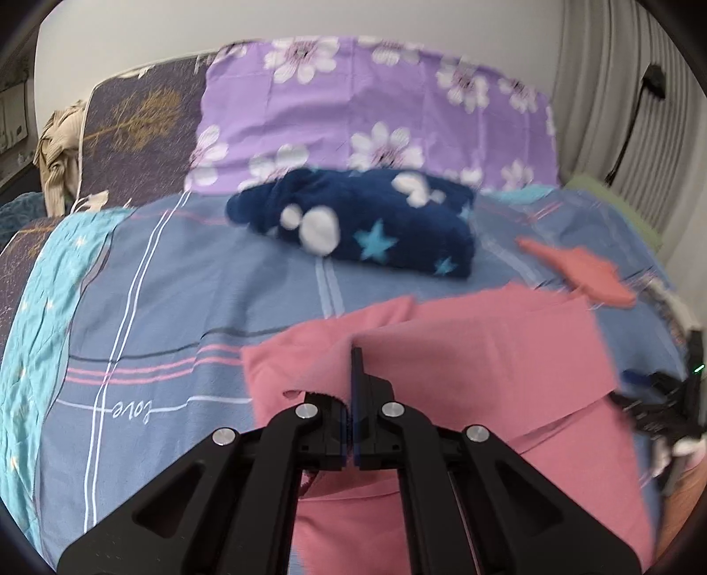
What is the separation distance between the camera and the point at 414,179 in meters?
0.386

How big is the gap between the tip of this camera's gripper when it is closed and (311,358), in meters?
0.111

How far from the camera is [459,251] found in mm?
321

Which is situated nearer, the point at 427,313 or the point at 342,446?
the point at 342,446

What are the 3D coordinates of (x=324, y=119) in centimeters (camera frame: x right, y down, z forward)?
(-8.1, -50.2, 69.5)

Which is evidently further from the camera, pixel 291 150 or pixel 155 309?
pixel 291 150

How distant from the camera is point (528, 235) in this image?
57.2cm

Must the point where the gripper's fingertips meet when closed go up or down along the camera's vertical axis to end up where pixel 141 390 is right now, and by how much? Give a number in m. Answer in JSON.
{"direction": "down", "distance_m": 0.074}

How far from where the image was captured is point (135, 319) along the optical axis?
28.3 centimetres

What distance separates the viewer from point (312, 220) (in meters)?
0.354

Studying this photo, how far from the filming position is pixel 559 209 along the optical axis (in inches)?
23.53

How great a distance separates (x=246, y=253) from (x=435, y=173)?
675 mm

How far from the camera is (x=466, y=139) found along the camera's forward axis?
0.796 metres

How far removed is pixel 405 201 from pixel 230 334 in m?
0.262

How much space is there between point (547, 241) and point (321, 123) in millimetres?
714

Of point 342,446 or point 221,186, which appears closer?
point 342,446

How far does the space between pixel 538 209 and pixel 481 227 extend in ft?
1.125

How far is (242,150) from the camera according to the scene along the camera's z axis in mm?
664

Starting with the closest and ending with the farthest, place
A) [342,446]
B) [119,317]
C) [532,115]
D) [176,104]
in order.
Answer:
[342,446]
[119,317]
[176,104]
[532,115]

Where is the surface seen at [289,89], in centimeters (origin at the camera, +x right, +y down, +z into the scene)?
(-18.5, -59.9, 64.5)

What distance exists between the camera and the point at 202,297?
1.025 ft

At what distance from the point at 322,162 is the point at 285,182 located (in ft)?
1.409

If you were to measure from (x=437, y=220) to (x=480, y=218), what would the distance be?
253 mm

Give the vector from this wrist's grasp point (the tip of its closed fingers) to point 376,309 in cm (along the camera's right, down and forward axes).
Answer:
(2.6, -1.4, 14.9)

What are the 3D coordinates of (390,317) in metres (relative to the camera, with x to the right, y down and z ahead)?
(0.039, 0.028, 0.270)

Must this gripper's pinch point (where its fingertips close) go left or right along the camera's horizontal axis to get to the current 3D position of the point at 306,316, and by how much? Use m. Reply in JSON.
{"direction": "left", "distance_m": 0.046}

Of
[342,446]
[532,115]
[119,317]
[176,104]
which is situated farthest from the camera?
[532,115]
